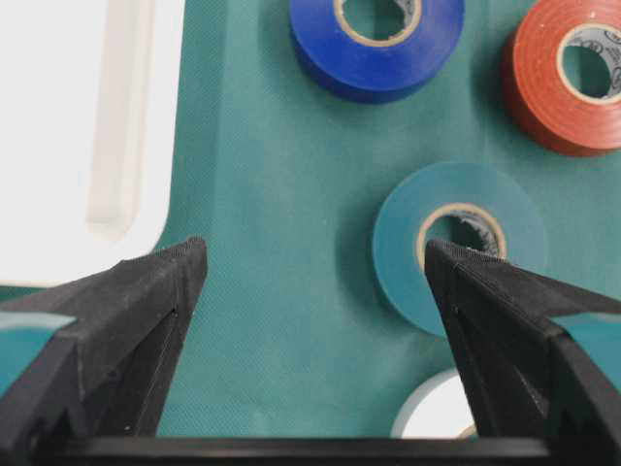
The real-world distance between the teal roll located at (505,214) and pixel (55,376) is approximately 20.7 centimeters.
Between pixel (73,386) and the teal roll located at (505,214), the one that comes first in depth is pixel (73,386).
The distance from the camera to pixel (381,330) is 26.3 centimeters.
From the lens, pixel (172,97) is about 22.6 centimeters away.
Pixel (55,376) lies at roughly 8.6 centimeters from the camera.
Subtracting the depth of pixel (38,358) from that of pixel (219,42) gives 18.5 centimeters.
Measured point to point, pixel (381,330) and pixel (73,386) are 18.8 centimeters apart.
